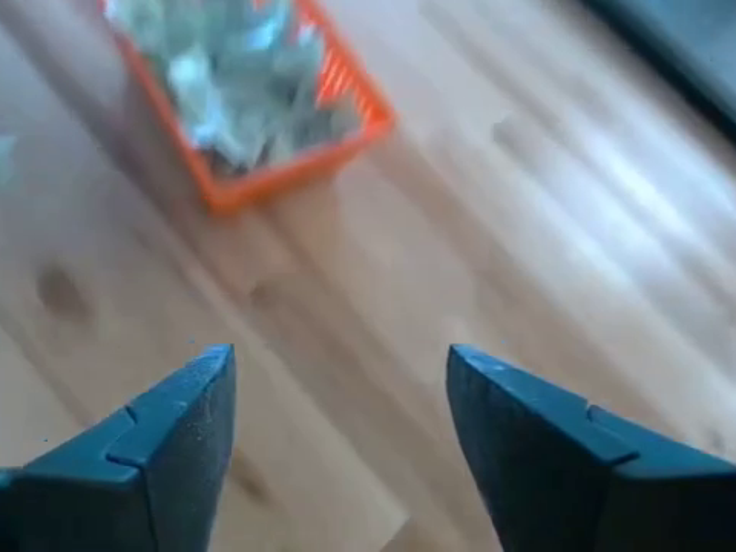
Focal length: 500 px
[request] Should you shift left or right to be lined up with the orange basket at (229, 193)? Reply in plain English.
[reply] To bring the tool in line with the orange basket, nudge it left.
[request] If the gripper moves 6 cm in the direction it points, is it still short of the orange basket, or not? Yes or no?
[reply] Yes
